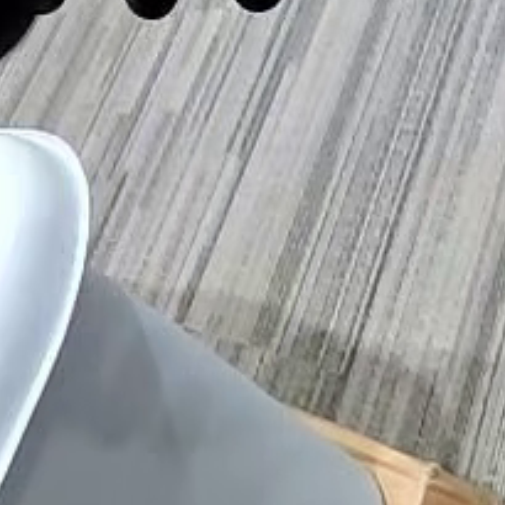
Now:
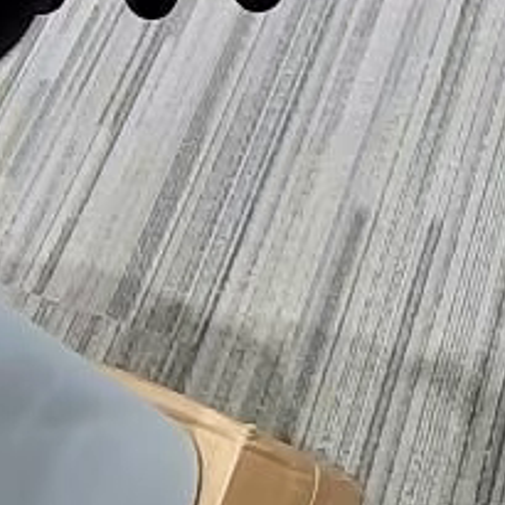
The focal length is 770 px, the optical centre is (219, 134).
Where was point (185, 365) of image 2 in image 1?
[335, 395]
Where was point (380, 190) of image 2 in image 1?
out of view
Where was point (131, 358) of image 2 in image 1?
[278, 387]
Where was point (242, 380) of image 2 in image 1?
[396, 411]
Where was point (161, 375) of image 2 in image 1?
[311, 405]
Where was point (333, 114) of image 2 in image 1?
[472, 135]
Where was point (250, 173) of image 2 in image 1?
[386, 198]
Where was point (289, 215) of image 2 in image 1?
[433, 240]
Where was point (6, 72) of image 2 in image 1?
[130, 106]
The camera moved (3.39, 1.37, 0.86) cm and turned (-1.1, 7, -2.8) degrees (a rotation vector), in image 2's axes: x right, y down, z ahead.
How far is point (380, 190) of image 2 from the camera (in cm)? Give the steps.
In image 1: out of view, so can't triangulate
Depth by eye ≈ 61.3 cm
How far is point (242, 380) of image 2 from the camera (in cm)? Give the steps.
In image 1: (396, 411)
Lens distortion: small
With the camera's turn undone = (396, 411) rotated by (1.1, -7, 2.8) degrees = (285, 395)
Shift in x = 285 - 242 = 43 px
Pixels from centre = 285 - 219 = 66 px
Depth = (focal length * move right - pixels from centre * move ahead) / shift = (770 * 3.39 - 66 * 0.86) / 43 = (2610.3 - 56.76) / 43 = 2553.54 / 43 = 59.4 cm
